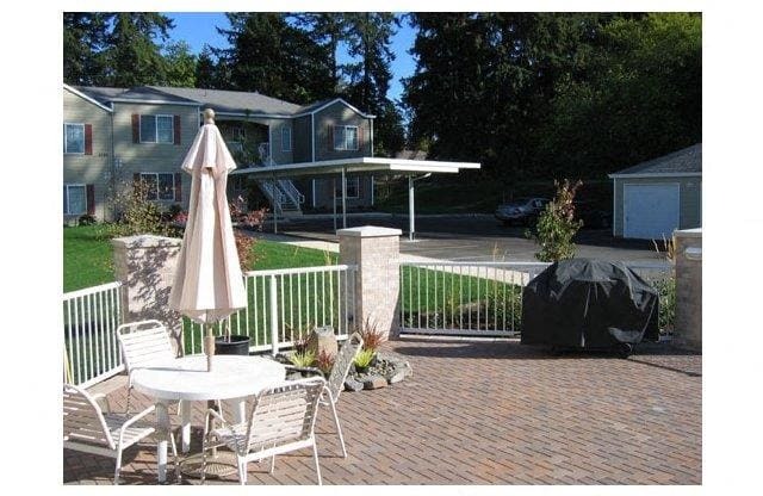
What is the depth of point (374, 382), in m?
7.830
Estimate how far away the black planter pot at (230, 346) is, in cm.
771.1
